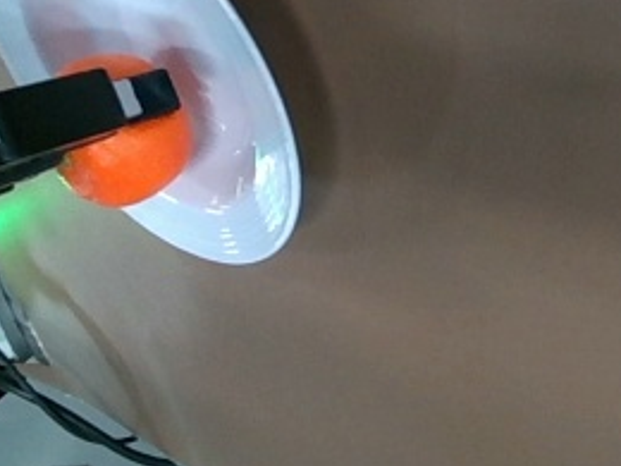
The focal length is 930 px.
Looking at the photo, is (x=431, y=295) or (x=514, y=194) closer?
(x=514, y=194)

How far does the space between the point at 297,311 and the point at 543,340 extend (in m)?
0.18

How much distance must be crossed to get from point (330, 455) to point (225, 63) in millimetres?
329

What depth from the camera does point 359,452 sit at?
62.4 centimetres

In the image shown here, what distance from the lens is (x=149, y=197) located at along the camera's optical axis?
0.48m

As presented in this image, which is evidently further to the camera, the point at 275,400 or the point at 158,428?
the point at 158,428

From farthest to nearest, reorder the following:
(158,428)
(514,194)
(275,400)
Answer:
(158,428) > (275,400) > (514,194)

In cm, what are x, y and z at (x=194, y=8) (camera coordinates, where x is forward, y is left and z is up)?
(41.5, 5.1, 10.1)

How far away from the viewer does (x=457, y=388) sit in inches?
19.32

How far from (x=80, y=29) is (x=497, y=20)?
254 millimetres

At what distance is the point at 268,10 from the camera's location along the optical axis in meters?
0.40

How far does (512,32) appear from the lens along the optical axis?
0.32m

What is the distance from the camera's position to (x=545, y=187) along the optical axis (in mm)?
353

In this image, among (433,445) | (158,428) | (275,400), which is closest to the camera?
(433,445)

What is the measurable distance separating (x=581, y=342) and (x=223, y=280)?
269 millimetres

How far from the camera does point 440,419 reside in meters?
0.52

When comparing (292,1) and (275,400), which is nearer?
(292,1)

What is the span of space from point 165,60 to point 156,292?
0.26m

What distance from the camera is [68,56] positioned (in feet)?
1.65

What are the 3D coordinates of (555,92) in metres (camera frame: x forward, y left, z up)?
(0.319, -0.087, 0.050)

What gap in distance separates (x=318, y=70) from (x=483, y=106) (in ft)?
0.29

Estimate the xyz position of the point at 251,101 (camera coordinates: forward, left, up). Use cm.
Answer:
(40.2, 2.5, 5.7)

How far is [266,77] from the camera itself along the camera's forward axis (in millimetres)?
374
